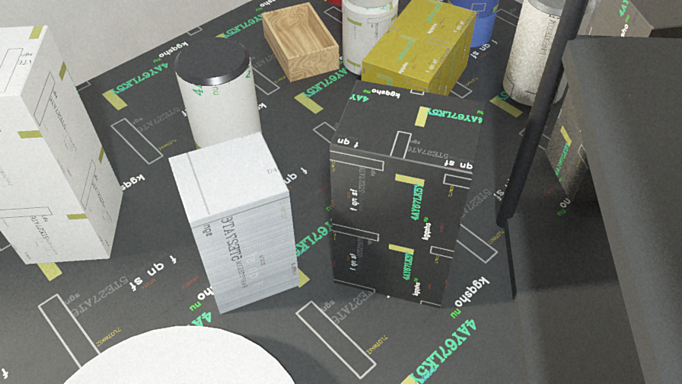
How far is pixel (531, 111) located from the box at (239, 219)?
23.0 centimeters
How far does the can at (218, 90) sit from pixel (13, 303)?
25.0 centimeters
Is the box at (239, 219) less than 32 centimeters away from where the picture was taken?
No
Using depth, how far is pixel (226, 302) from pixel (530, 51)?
38.5 centimeters
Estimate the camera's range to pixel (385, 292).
50.3 centimeters
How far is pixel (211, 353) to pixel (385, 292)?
14.9 centimeters
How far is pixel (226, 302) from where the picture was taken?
48.6 centimeters
